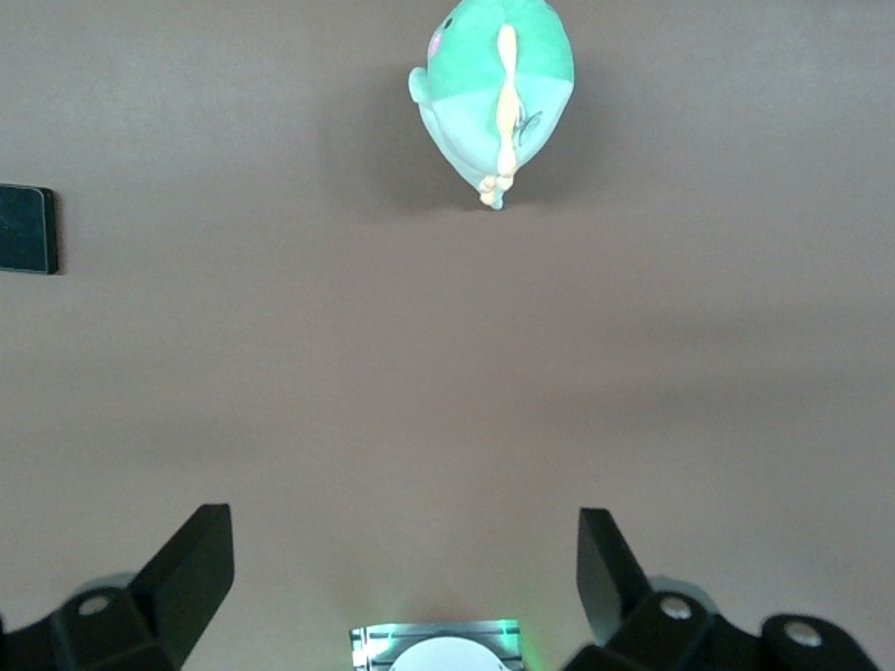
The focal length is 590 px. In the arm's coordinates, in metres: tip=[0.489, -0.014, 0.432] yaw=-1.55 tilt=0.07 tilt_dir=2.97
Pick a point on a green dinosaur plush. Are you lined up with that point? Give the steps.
Green dinosaur plush: at (498, 85)
Going straight down, the gripper lands at: (440, 286)
Error right in the picture ≈ 0.042 m
Error up in the picture ≈ 0.158 m
Picture right, in the arm's axes = (cos(yaw), sin(yaw)) = (cos(-1.55), sin(-1.55)) = (0.021, -1.000)
Picture up, in the arm's axes = (-sin(yaw), cos(yaw)) = (1.000, 0.021)
Move = error right · picture right + error up · picture up = 0.042 · (0.021, -1.000) + 0.158 · (1.000, 0.021) = (0.159, -0.039) m
Target = tip + move = (0.489, -0.014) + (0.159, -0.039) = (0.648, -0.053) m
Length of the move = √(0.159² + (-0.039)²) = 0.164 m
Lined up (within 0.02 m)? 0.164 ≥ 0.02, so no
